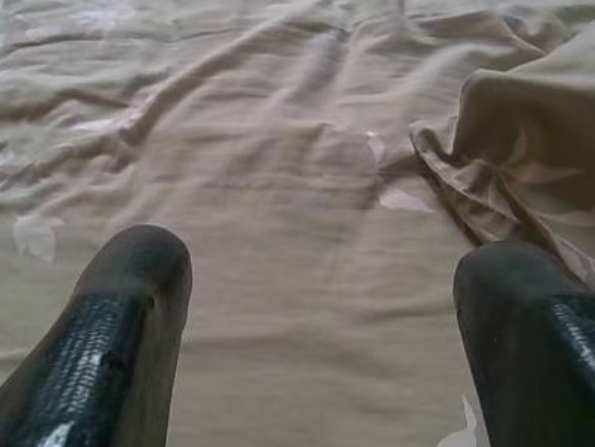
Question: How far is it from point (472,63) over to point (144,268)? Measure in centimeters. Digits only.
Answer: 41.9

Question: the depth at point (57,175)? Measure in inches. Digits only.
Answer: 16.5

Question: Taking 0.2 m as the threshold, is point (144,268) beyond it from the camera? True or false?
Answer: False

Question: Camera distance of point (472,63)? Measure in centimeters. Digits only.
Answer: 45.4

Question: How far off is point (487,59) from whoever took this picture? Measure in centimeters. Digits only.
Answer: 45.5

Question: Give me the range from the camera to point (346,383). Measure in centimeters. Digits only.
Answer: 35.7

